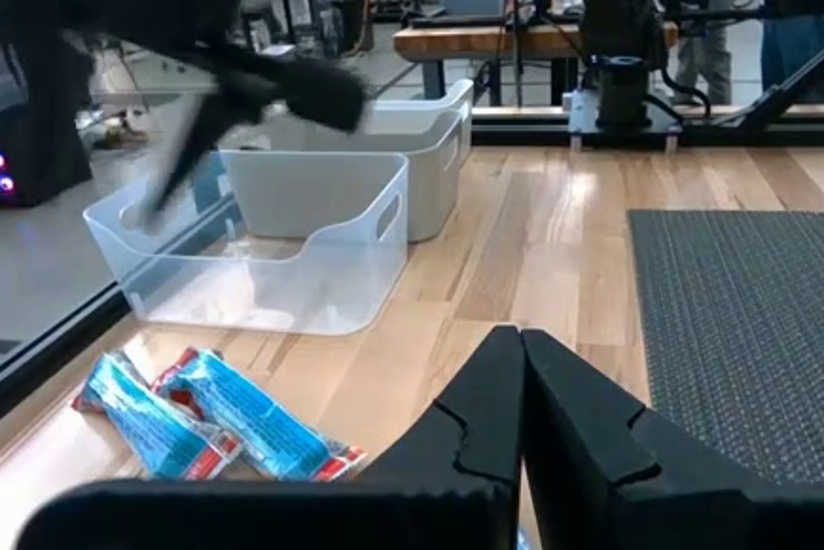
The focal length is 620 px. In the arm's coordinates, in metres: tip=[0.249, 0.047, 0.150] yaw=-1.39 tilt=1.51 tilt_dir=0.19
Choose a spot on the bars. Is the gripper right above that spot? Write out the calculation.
Bars: at (213, 429)
Going straight down, the gripper lands: below the picture
Offset right in the picture ≈ -0.152 m
Offset up in the picture ≈ 0.156 m
Picture right, in the arm's axes = (cos(yaw), sin(yaw)) = (cos(-1.39), sin(-1.39)) = (0.180, -0.984)
Picture up, in the arm's axes = (-sin(yaw), cos(yaw)) = (0.984, 0.180)
Move = offset right · picture right + offset up · picture up = -0.152 · (0.180, -0.984) + 0.156 · (0.984, 0.180) = (0.126, 0.178) m
New position = tip + move = (0.249, 0.047) + (0.126, 0.178) = (0.375, 0.225) m
Distance to move = √(0.126² + 0.178²) = 0.218 m
Lined up (within 0.02 m)? 0.218 ≥ 0.02, so no
